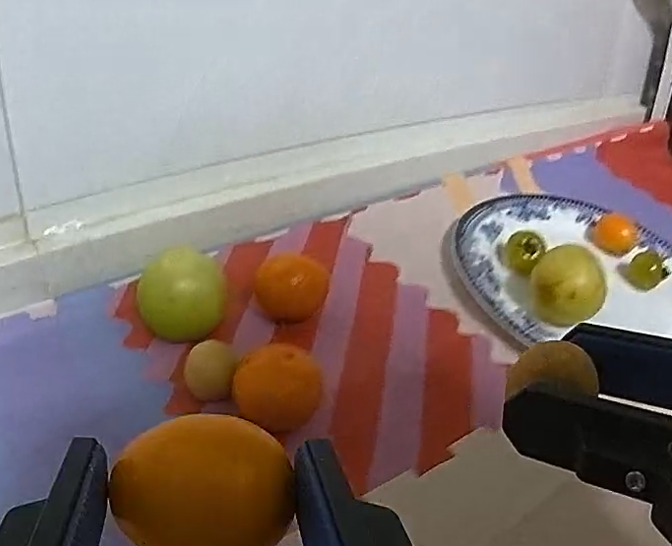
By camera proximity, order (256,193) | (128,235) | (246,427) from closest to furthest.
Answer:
(246,427) < (128,235) < (256,193)

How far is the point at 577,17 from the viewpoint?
0.519 m

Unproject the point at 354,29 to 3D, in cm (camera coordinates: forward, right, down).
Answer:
(37.1, 1.8, -15.7)

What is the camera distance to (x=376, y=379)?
0.310 metres

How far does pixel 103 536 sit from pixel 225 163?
232 mm

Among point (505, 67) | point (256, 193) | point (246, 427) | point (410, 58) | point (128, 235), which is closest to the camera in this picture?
point (246, 427)

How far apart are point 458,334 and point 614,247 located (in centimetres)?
18.0

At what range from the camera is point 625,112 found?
0.648m

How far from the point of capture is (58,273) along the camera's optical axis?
0.310 m

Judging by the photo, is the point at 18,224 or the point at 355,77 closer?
the point at 18,224

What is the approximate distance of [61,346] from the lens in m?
0.292

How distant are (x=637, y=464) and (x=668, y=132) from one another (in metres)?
0.701

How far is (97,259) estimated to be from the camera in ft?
1.056

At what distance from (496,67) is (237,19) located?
0.252 meters

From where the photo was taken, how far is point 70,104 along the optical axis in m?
0.281

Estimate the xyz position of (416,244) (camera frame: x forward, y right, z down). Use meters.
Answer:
(0.418, 0.056, -0.020)

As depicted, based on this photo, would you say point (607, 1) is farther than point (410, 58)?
Yes

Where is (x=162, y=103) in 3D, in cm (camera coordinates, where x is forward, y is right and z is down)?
(31.6, -9.3, -9.5)

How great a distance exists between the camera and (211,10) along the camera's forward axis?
0.304 m

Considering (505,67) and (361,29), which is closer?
(361,29)

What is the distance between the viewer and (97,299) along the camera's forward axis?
12.74 inches

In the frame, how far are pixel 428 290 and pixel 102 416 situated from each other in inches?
8.32

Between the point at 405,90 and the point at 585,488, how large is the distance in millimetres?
293
